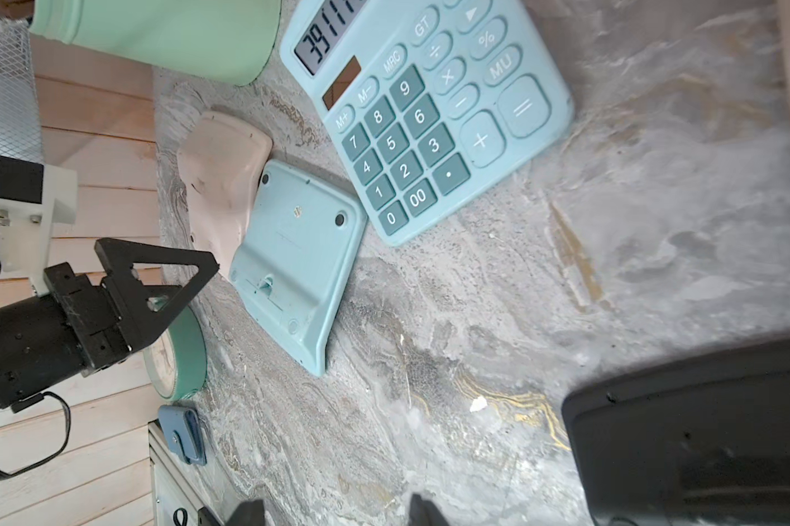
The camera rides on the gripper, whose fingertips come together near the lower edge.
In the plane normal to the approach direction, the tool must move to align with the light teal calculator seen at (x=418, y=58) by 40 millimetres right and 109 millimetres up.
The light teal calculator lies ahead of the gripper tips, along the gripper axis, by 172 millimetres.
